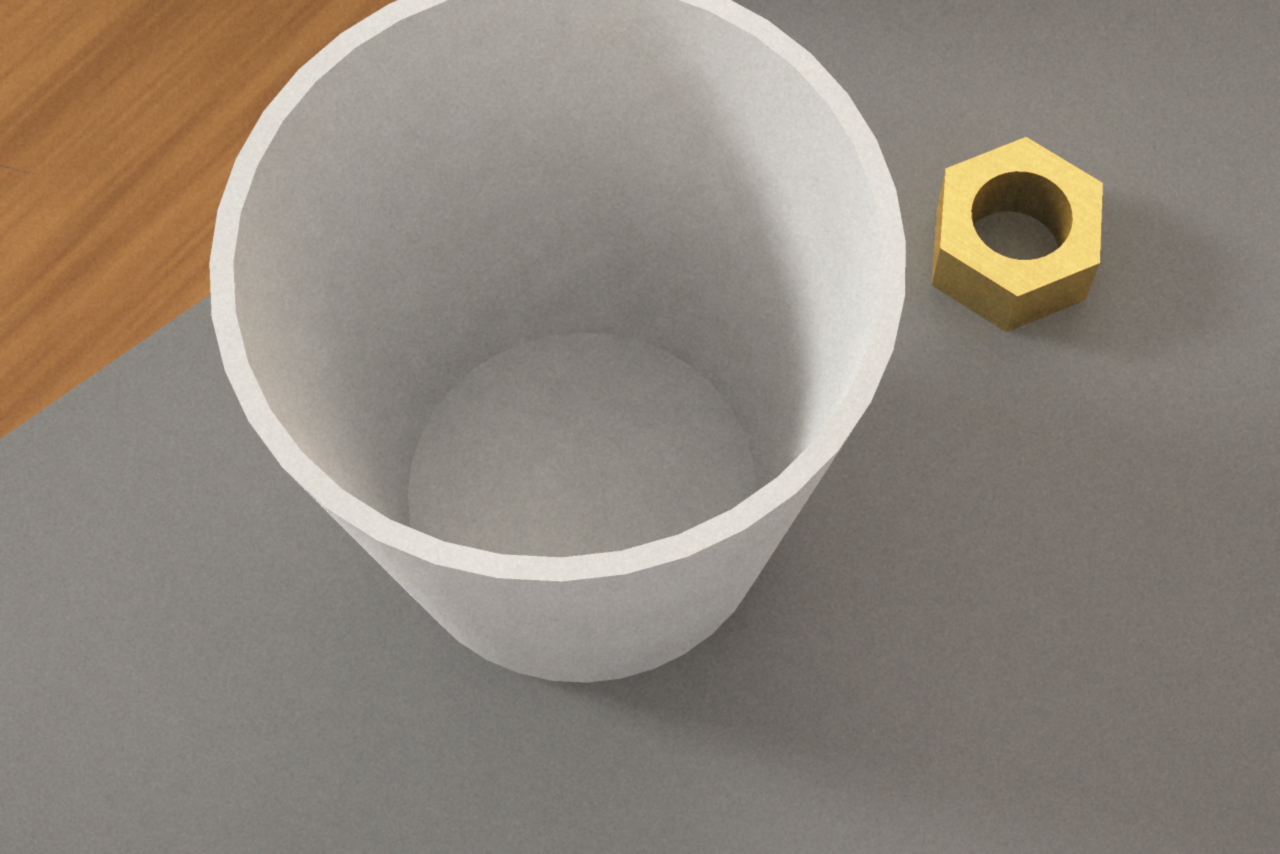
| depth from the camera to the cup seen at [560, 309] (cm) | 36.0 |
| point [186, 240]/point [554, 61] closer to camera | point [554, 61] |
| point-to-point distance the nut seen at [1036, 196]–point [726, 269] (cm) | 6.5 |
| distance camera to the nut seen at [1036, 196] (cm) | 37.1 |
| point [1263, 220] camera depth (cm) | 37.6 |
